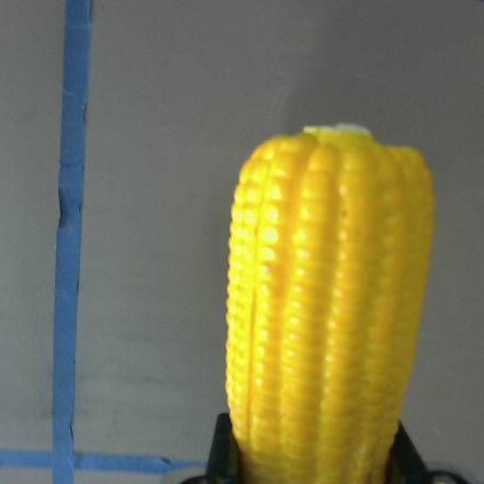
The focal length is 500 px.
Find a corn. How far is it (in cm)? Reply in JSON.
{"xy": [334, 206], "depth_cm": 10.6}
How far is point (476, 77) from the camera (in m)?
0.21
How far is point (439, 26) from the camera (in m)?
0.20
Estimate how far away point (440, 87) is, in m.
0.21
